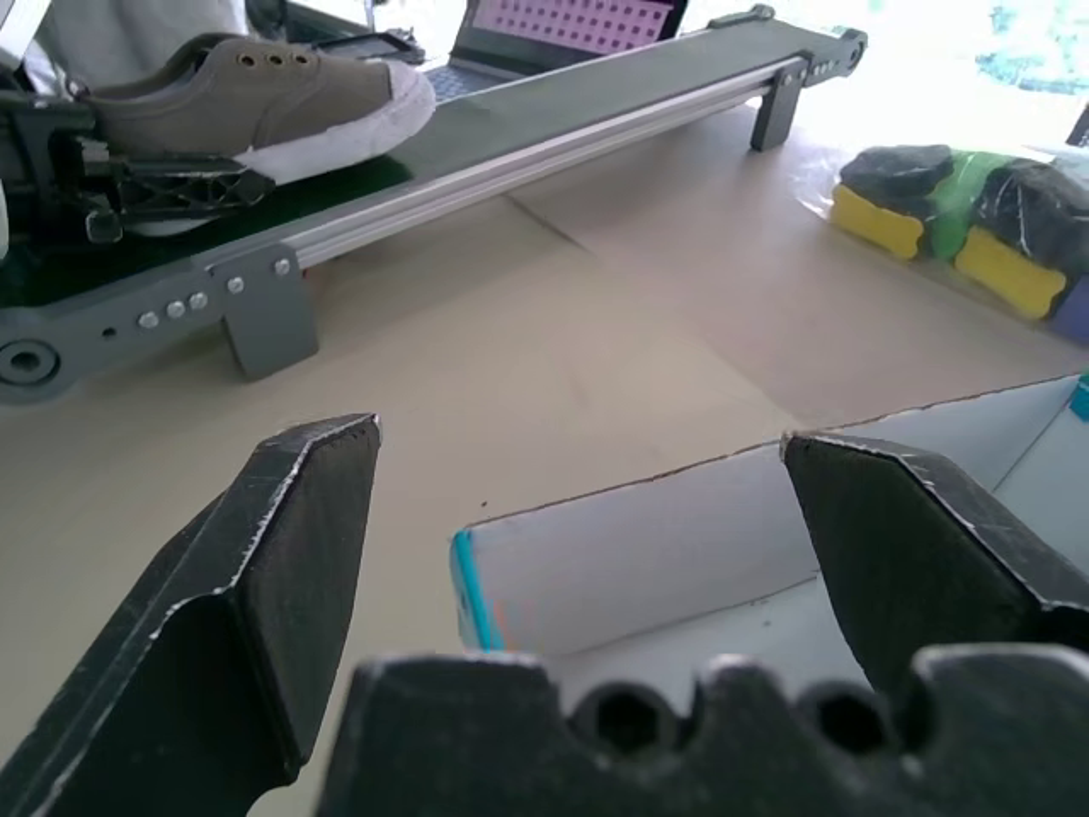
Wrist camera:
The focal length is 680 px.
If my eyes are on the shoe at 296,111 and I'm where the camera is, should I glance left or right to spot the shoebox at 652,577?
right
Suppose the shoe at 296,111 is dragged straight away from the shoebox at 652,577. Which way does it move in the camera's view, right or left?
left
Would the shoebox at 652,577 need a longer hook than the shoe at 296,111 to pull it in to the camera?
no
